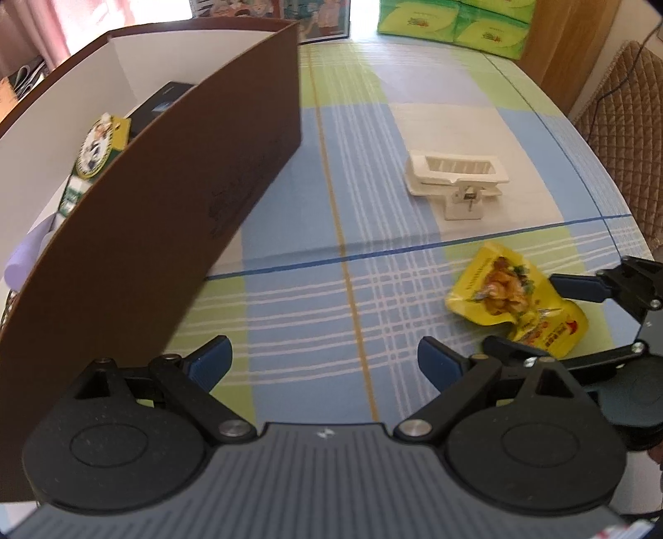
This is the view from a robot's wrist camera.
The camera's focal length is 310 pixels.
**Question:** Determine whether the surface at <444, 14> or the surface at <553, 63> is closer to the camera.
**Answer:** The surface at <444, 14>

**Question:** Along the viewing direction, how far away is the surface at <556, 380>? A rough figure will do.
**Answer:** 7cm

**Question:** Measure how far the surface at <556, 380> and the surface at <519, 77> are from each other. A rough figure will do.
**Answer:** 50cm

